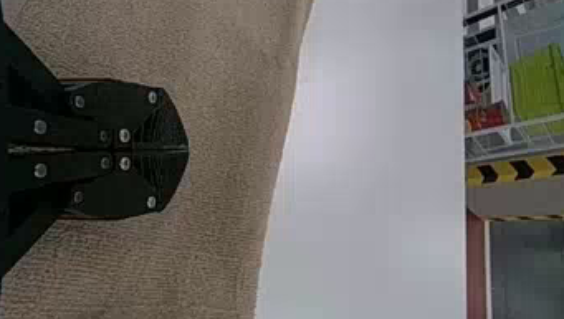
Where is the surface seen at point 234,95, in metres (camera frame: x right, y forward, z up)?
(-0.035, 0.271, 0.048)

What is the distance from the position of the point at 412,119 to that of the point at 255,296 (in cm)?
30.8

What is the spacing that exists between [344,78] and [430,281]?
25.5 centimetres

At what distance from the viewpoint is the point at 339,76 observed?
0.37 metres

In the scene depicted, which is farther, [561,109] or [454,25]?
[561,109]

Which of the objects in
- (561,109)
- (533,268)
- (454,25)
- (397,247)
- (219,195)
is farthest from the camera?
(533,268)

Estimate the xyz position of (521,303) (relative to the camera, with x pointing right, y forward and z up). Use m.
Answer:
(2.152, 3.089, -1.295)

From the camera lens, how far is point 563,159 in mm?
1810

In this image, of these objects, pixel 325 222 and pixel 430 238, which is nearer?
pixel 325 222

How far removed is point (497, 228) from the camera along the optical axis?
9.816 feet

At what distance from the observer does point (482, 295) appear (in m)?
2.54

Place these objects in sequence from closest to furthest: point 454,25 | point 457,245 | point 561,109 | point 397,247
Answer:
point 397,247
point 457,245
point 454,25
point 561,109

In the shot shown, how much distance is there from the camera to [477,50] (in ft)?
7.00

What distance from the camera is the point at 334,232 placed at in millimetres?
321

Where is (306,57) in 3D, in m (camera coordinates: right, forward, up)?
(0.024, 0.336, 0.097)

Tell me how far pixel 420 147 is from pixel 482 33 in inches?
97.65

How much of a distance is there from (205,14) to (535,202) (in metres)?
2.64

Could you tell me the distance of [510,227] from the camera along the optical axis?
3.25 m

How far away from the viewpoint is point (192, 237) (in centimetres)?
24.2

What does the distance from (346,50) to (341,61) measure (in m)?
0.02

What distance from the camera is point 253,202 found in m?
0.27

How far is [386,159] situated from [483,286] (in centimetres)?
274.9
